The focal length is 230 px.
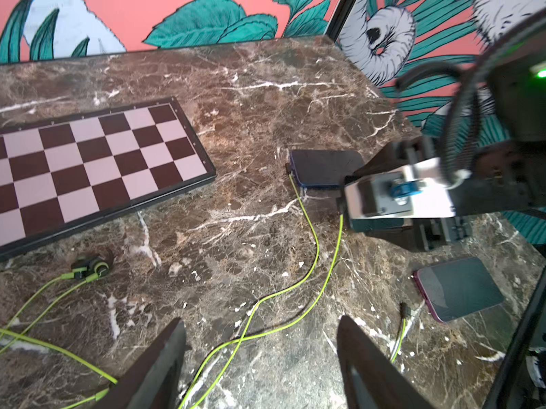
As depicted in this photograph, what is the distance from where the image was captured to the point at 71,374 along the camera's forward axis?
0.20 m

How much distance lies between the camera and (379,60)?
2.141ft

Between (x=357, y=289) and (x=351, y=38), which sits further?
(x=351, y=38)

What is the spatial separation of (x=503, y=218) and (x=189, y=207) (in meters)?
0.63

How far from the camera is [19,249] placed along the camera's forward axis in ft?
0.69

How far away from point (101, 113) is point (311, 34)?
24.93 inches

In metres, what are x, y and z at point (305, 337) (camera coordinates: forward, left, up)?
(0.279, -0.037, -0.147)

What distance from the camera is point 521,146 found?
0.19 m

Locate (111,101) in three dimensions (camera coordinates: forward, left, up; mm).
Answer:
(339, 252, 151)

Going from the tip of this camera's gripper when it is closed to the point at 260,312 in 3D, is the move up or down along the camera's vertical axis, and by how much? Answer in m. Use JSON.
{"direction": "down", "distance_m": 0.072}

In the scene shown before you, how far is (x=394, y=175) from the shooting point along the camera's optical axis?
203 millimetres

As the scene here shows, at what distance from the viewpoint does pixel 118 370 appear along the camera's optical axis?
21.1cm

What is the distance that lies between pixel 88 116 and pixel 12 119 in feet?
0.33

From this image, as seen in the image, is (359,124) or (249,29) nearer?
(359,124)

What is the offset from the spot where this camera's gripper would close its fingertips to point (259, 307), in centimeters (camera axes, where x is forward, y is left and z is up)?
(18.0, 1.1, -6.7)

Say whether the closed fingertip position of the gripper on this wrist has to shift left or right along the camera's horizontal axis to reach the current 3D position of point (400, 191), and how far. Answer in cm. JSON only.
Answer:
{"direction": "right", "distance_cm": 11.1}

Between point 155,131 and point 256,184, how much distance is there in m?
0.16

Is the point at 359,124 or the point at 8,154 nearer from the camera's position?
the point at 8,154

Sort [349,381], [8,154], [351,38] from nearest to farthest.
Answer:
[349,381]
[8,154]
[351,38]

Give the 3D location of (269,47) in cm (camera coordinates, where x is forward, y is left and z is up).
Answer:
(54.7, 1.1, 35.7)

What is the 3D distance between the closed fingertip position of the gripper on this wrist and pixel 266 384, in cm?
19.6

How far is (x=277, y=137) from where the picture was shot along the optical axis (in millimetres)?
417

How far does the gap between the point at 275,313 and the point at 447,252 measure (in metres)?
0.33

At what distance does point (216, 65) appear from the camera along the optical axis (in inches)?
17.98

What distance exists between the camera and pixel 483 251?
17.49 inches

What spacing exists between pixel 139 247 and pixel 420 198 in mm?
297

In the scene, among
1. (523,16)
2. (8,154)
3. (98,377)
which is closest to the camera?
(98,377)
